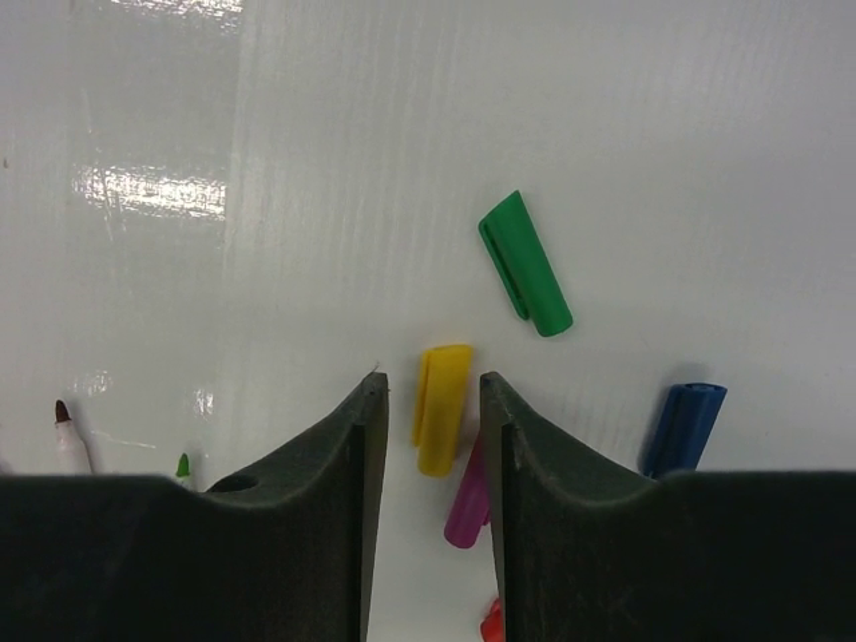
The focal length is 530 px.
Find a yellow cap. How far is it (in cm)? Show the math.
Position in the image: (442, 401)
Edge pixels: (428, 475), (448, 346)
Apparent span = sqrt((448 - 428)^2 + (475 - 346)^2) = 131 px
Real span: about 4.2 cm
Distance from the camera = focal length * real span / apparent span = 530 * 4.2 / 131 = 17.0 cm
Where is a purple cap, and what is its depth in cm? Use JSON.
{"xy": [468, 502], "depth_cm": 16.5}
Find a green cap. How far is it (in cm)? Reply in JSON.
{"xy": [524, 262], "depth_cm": 14.7}
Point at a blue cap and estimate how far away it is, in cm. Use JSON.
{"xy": [682, 428], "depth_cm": 15.8}
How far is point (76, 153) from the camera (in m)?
0.15
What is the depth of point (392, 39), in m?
0.14
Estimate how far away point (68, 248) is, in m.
0.16
